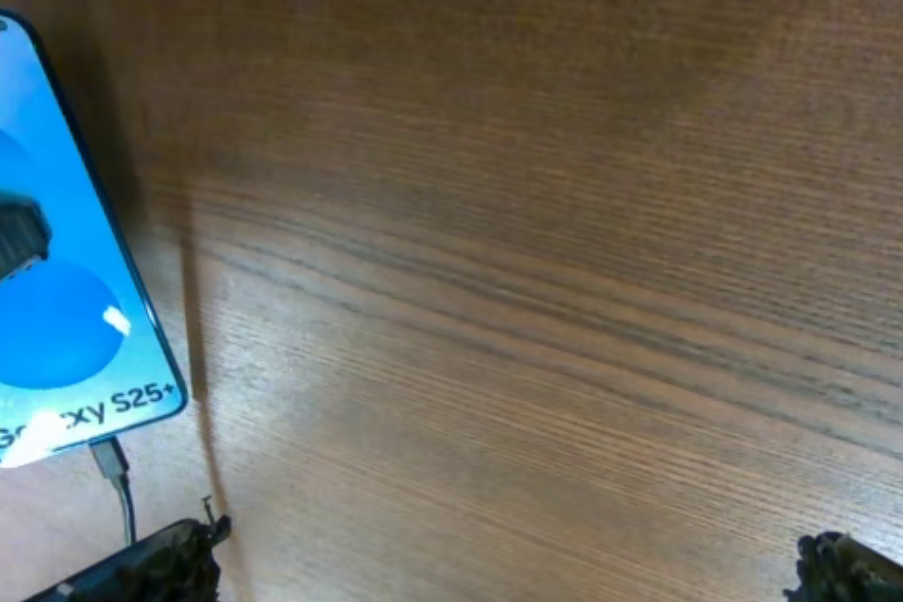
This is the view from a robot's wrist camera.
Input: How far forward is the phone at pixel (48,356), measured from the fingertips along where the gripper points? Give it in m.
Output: 0.141
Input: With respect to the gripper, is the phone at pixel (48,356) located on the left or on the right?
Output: left
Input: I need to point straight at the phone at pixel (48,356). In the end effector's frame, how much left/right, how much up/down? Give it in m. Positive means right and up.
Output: [-0.183, -0.036]
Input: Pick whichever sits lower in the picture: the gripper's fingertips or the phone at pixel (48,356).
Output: the gripper's fingertips
